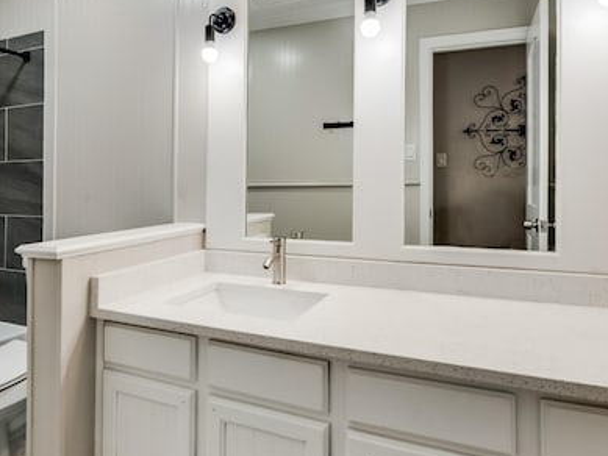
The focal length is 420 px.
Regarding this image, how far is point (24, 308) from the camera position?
2296mm

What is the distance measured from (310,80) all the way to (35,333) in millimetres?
1290

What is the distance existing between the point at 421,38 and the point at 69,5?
181 cm

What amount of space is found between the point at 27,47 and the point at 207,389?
7.08 feet

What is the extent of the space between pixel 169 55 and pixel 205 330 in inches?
52.3

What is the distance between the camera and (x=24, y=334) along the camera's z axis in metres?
2.19

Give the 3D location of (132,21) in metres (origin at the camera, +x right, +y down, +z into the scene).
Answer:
(-0.83, -0.99, 1.93)

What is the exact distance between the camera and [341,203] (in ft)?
5.32

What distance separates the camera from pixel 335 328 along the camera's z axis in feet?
3.71

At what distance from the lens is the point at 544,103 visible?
4.47 ft

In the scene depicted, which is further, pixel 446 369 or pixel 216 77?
pixel 216 77

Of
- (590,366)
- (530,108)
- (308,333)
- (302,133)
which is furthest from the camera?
(302,133)

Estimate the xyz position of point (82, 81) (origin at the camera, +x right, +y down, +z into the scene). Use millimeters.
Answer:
(-1134, -748, 2060)

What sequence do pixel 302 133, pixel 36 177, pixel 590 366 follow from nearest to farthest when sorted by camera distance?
pixel 590 366 < pixel 302 133 < pixel 36 177

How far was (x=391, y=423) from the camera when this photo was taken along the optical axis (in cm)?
100

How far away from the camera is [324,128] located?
5.38 ft

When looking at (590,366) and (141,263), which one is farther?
(141,263)

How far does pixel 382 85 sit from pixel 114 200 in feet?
4.49

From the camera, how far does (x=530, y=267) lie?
139 centimetres

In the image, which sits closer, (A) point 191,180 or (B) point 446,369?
(B) point 446,369

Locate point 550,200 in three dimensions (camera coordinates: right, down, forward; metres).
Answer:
(0.78, -0.09, 1.37)

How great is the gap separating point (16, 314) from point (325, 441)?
2.07 metres

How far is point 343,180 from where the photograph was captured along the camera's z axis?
5.30 ft
